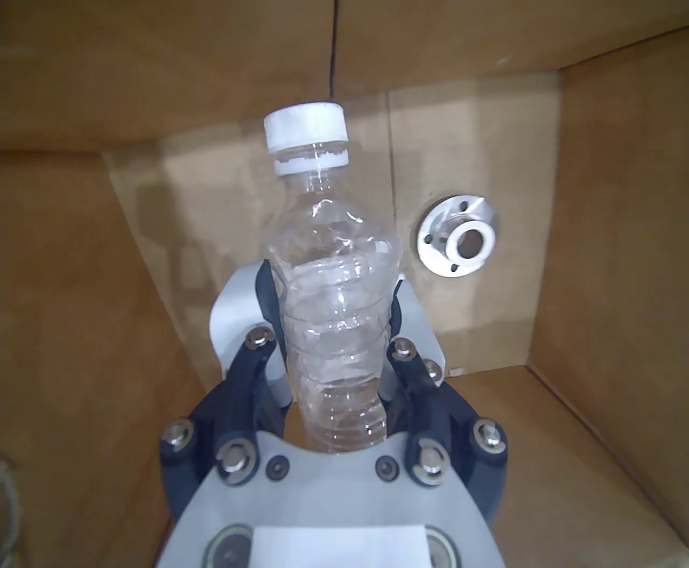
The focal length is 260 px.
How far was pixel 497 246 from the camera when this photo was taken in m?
0.18

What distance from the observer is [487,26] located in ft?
0.27

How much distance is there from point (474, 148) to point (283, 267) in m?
0.14

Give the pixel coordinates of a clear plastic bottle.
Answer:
(332,253)

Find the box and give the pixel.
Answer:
(602,225)

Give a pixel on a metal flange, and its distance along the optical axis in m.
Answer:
(457,234), 0.159 m

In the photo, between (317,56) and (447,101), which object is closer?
(317,56)

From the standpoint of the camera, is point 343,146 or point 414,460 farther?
point 343,146

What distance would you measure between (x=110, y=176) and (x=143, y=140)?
35mm

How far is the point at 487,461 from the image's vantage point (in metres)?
0.07

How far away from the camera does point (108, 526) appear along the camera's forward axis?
0.11 meters

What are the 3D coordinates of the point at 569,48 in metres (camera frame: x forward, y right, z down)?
(0.101, 0.106, -0.108)

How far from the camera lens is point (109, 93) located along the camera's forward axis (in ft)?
0.28

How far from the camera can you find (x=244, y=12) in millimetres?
60

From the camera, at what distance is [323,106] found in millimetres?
95

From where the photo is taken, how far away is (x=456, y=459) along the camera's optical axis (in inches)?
2.78

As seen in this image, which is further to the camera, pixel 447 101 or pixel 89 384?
pixel 447 101

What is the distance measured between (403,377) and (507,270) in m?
0.16

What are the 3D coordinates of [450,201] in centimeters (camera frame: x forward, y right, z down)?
(16.4, 7.4, -5.4)

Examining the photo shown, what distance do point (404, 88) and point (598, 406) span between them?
0.24 meters
